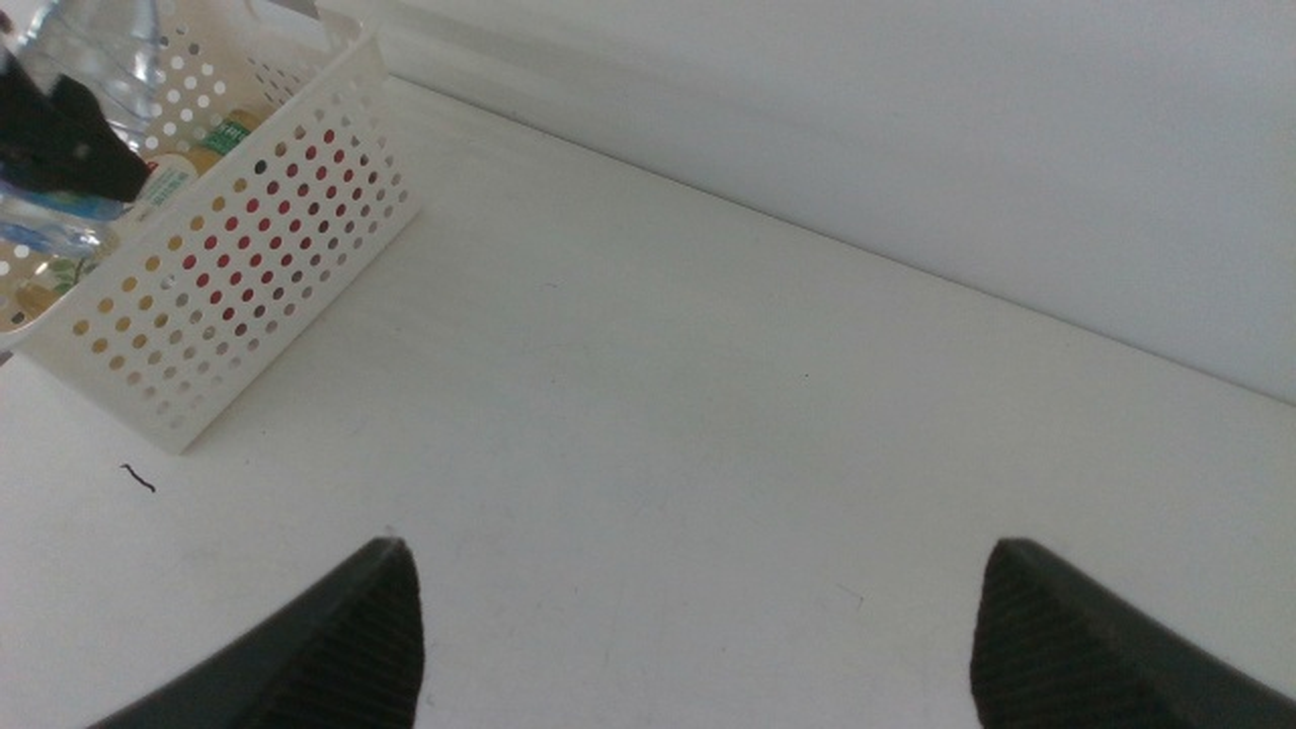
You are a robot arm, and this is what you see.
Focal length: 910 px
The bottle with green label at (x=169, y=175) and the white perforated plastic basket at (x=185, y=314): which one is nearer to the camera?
white perforated plastic basket

